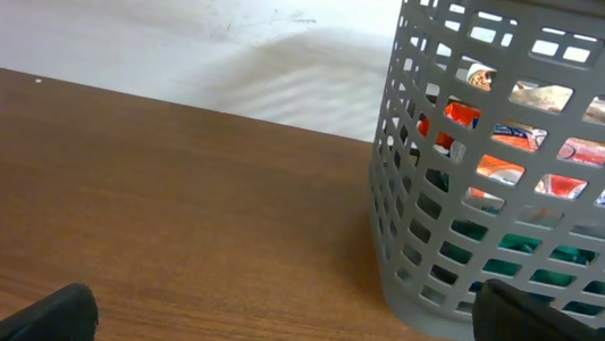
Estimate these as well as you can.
[request] Between the white wall at (183, 46) and point (392, 190), which is further from where the shot was taken? Answer in JSON.
[reply] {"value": "white wall at (183, 46)"}
[request] I'd like the distance from the camera to point (326, 133). Answer in mm. Answer in JSON.
[reply] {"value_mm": 621}
[request] Is point (362, 125) or is point (52, 154) the farther one from the camera? Answer in JSON.
[reply] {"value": "point (362, 125)"}
[request] depth check: point (291, 193) vs point (48, 77), which is farther
Answer in JSON.
[reply] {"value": "point (48, 77)"}
